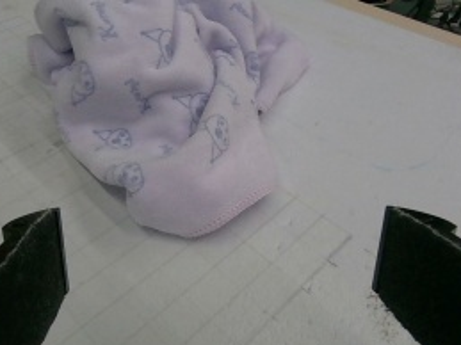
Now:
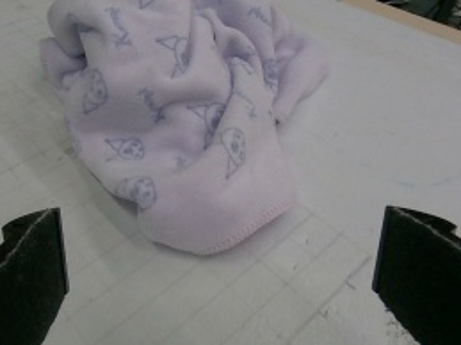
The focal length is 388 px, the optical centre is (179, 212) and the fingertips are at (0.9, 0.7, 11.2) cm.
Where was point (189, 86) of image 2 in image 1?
[174, 76]
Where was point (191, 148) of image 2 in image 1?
[176, 136]
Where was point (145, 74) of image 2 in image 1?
[131, 65]
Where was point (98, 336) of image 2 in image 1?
[90, 316]
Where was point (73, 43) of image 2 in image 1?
[61, 38]
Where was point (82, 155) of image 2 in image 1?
[71, 146]
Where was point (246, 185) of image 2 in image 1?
[231, 170]
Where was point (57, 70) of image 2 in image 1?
[45, 66]
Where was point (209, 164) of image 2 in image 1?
[194, 149]
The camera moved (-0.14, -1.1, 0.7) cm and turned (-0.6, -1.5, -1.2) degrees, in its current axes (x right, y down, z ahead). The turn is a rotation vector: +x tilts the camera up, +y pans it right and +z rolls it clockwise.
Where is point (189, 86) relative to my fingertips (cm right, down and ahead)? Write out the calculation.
In image 1: (174, 76)
Lens distortion: small
Without the rotation = (174, 76) rotated by (0.6, 1.5, 1.2) degrees = (187, 71)
Shift in y = 71 - 86 = -15 px
Pixels from centre = 71 - 212 = -141 px
Depth = (focal length × move down - pixels from centre × move ahead) / shift = (388 × (-1.1) - (-141) × 0.7) / (-15) = (-426.8 - (-98.7)) / (-15) = -328.1 / (-15) = 21.9 cm
Right of the camera = (x - centre x) × depth / focal length = (189 - 179) × 21.9 / 388 = 0.6 cm
Down from the camera = (y - centre y) × depth / focal length = (86 - 212) × 21.9 / 388 = -7.1 cm
From the fingertips = (right, down, depth) - fingertips = (0.6, -7.1, 21.9) - (0.9, 0.7, 11.2) = (-0.3, -7.8, 10.7) cm
Would the fingertips close on that exact spot? no
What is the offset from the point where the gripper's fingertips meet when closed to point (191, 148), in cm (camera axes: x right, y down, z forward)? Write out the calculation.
In image 1: (176, 136)
Lens distortion: small
Without the rotation = (176, 136) rotated by (0.6, 1.5, 1.2) degrees = (188, 132)
Shift in y = 132 - 148 = -16 px
Pixels from centre = 132 - 212 = -80 px
Depth = (focal length × move down - pixels from centre × move ahead) / shift = (388 × (-1.1) - (-80) × 0.7) / (-16) = (-426.8 - (-56)) / (-16) = -370.8 / (-16) = 23.2 cm
Right of the camera = (x - centre x) × depth / focal length = (191 - 179) × 23.2 / 388 = 0.7 cm
Down from the camera = (y - centre y) × depth / focal length = (148 - 212) × 23.2 / 388 = -3.8 cm
From the fingertips = (right, down, depth) - fingertips = (0.7, -3.8, 23.2) - (0.9, 0.7, 11.2) = (-0.2, -4.5, 12.0) cm
Would the fingertips close on that exact spot? no
